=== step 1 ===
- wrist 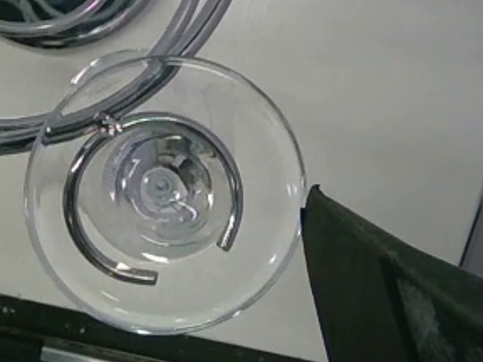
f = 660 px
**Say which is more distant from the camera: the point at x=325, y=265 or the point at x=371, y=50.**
The point at x=371, y=50

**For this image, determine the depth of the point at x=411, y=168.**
448 mm

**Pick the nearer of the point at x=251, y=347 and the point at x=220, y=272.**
The point at x=220, y=272

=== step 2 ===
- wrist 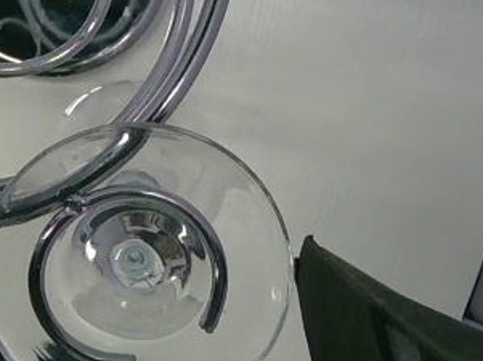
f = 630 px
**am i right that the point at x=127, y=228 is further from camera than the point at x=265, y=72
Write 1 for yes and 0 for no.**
0

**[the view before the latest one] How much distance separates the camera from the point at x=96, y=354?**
452 mm

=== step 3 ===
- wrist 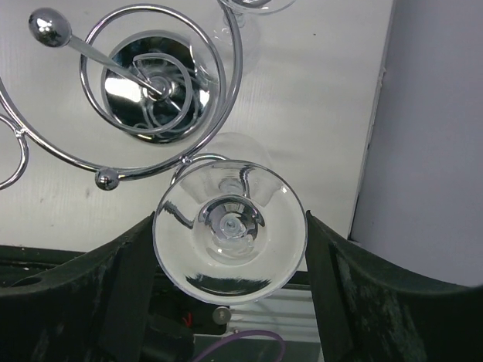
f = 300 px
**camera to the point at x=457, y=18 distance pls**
349 mm

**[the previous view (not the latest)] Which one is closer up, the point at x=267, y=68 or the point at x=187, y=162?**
The point at x=187, y=162

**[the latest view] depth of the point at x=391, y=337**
61 mm

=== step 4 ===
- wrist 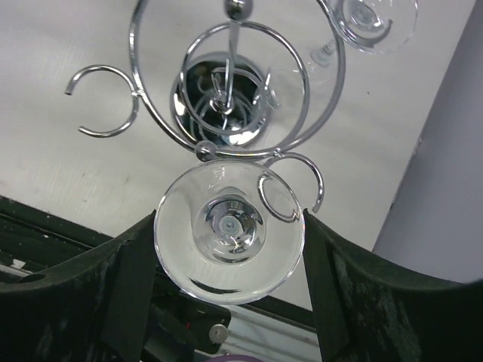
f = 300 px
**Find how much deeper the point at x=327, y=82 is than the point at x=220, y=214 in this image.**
298 mm

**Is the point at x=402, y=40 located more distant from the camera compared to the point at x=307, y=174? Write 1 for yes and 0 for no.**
0

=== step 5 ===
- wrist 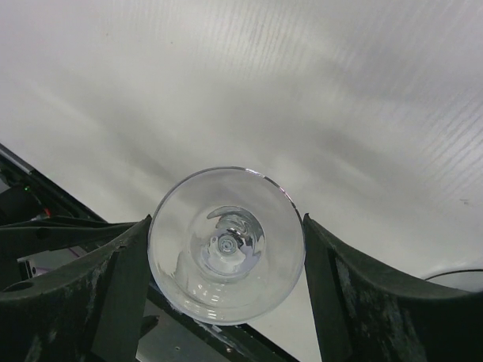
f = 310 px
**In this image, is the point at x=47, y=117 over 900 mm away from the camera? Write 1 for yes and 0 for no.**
0

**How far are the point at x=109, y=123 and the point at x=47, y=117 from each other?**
120 mm

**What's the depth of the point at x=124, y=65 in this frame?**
269 mm

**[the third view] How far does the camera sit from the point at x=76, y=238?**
428 mm

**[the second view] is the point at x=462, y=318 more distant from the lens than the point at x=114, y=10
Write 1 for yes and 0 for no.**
1

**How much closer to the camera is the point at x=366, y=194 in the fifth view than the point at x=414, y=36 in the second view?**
173 mm

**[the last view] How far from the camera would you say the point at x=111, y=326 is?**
95 mm

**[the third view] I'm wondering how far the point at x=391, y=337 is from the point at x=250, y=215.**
91 mm

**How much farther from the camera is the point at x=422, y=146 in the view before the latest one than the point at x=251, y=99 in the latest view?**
260 mm

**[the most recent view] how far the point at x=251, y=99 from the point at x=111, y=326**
173 mm

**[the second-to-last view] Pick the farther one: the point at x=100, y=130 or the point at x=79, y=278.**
The point at x=100, y=130

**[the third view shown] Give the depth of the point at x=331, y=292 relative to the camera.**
101 mm

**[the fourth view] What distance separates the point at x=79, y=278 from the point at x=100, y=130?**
392 mm

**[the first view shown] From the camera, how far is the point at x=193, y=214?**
172 mm

